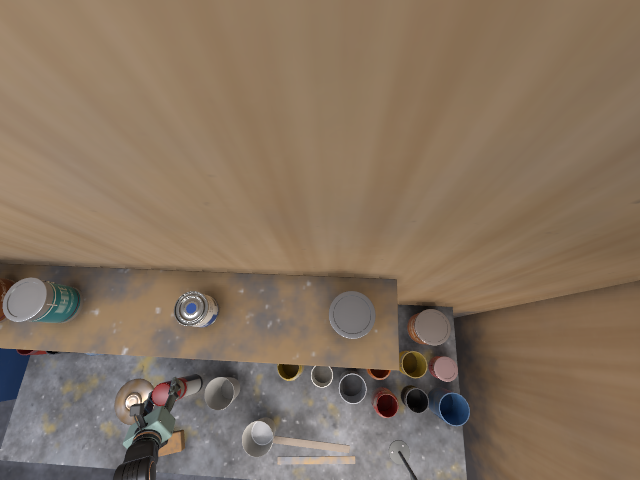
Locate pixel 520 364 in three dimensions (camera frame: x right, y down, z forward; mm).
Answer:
(672, 417, 1033)

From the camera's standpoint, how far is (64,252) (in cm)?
65.0

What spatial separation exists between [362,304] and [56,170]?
1.647ft

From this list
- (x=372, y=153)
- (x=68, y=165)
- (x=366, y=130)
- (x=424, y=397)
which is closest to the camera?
(x=366, y=130)

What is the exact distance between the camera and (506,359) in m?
1.118

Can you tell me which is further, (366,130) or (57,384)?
(57,384)

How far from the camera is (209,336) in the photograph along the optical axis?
2.315 feet

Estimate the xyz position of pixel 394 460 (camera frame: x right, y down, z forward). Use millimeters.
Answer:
(245, 726, 1016)

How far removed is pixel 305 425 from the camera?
1.064 meters

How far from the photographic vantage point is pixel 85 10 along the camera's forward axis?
154mm

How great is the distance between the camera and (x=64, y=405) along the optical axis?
3.665 feet

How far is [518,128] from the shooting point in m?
0.221

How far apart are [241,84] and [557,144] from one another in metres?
0.236

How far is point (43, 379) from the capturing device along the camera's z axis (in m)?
1.148

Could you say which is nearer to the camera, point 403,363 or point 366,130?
point 366,130

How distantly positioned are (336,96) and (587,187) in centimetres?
26.5

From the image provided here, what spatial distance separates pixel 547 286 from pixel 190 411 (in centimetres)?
117.5

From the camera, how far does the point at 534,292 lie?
822mm

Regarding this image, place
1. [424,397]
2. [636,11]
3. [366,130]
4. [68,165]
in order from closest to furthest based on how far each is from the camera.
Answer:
[636,11] < [366,130] < [68,165] < [424,397]

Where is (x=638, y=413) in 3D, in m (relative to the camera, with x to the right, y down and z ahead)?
(0.651, 0.355, 0.630)

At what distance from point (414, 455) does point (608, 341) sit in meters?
0.673

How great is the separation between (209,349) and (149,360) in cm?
63.3

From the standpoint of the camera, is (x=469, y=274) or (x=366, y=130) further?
(x=469, y=274)
